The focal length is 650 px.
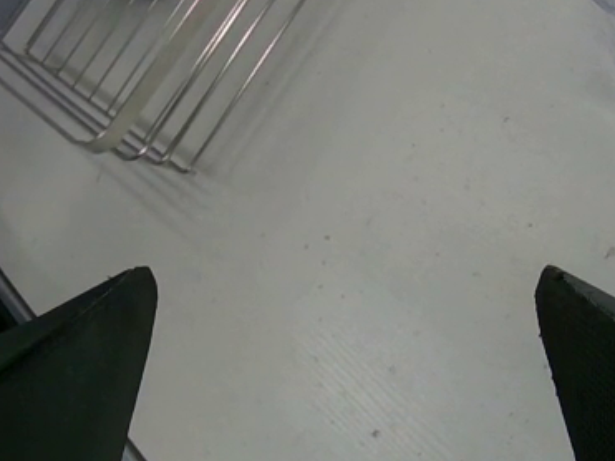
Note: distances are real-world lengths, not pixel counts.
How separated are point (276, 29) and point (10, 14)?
38.8cm

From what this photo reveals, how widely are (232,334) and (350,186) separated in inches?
4.85

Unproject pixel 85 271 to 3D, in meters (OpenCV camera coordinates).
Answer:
(-0.173, 0.031, 0.524)

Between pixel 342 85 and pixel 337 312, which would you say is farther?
pixel 342 85

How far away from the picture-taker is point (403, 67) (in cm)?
42.9

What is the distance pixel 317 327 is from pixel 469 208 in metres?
0.12

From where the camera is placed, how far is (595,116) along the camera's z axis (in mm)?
353

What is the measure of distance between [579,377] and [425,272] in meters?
0.26

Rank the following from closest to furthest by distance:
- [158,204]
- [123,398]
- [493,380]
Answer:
[123,398]
[493,380]
[158,204]

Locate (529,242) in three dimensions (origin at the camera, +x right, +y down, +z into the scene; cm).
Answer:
(12.2, 0.7, 35.3)

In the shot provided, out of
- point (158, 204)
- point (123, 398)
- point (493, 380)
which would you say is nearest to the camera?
point (123, 398)

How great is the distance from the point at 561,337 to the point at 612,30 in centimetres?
22.7

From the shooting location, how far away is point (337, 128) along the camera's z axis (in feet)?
1.45

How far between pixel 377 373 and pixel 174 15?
1.189ft

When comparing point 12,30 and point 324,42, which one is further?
point 12,30

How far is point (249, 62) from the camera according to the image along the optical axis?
1.648ft

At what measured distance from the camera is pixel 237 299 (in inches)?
17.39

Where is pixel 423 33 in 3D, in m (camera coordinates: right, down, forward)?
(0.078, -0.132, 0.428)

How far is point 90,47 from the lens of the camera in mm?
611

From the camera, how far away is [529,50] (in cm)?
38.6

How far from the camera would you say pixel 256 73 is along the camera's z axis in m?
0.49

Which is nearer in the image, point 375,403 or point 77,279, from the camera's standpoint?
point 375,403

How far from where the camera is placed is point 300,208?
437 mm
